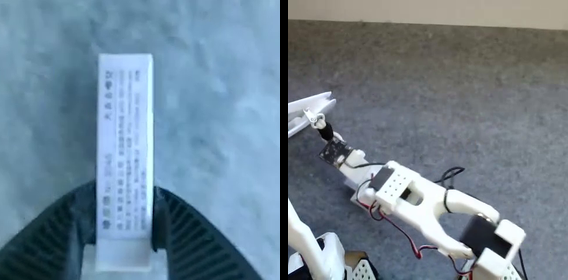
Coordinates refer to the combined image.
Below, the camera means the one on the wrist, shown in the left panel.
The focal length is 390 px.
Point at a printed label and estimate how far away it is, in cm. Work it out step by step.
Location: (125, 149)
Endpoints: (124, 271), (126, 54)
Apparent size = √((126 − 124)² + (271 − 54)²) = 217 px
True size ≈ 6.3 cm
Distance = focal length × true size / apparent size = 390 × 6.3 / 217 = 11.3 cm
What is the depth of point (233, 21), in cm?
12.8
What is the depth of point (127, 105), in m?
0.113
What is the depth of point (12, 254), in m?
0.093
